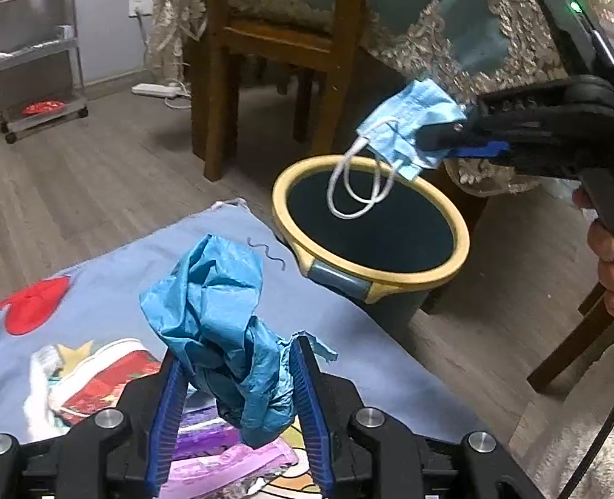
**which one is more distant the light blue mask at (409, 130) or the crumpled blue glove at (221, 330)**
light blue mask

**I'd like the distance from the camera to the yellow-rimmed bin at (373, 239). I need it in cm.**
63.0

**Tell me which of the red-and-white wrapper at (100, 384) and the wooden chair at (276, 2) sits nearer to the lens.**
red-and-white wrapper

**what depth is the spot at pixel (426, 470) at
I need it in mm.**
67

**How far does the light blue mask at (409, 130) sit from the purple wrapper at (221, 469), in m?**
0.268

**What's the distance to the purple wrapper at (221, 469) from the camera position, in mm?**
217

